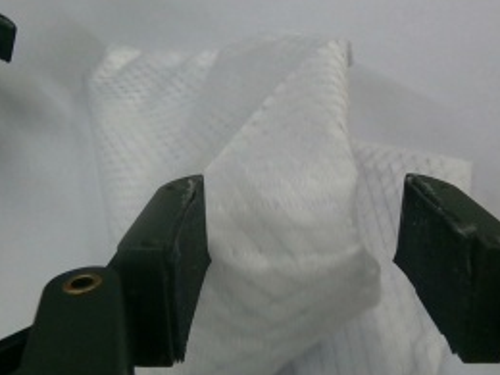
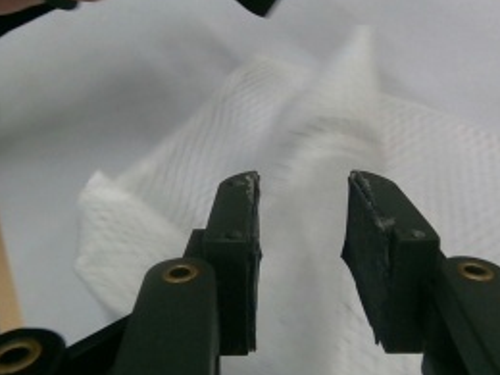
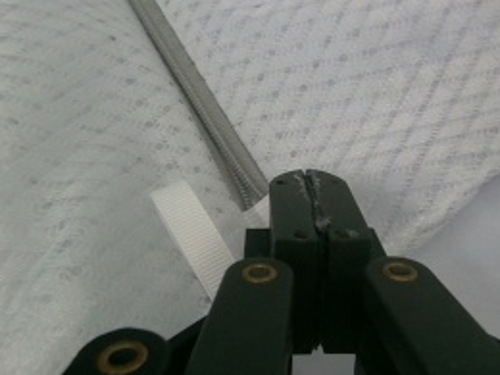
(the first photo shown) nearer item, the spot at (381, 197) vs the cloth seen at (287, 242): The cloth seen at (287, 242).
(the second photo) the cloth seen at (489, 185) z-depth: 9 inches.
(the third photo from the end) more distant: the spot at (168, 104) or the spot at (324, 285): The spot at (168, 104).
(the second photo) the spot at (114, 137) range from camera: 12 inches.
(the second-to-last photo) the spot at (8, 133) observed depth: 14 inches.
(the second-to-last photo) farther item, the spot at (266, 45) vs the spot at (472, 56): The spot at (266, 45).
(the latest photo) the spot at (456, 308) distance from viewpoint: 2 inches.
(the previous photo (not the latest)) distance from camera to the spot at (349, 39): 12 inches.
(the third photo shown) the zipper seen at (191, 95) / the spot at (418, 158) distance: 3 inches.
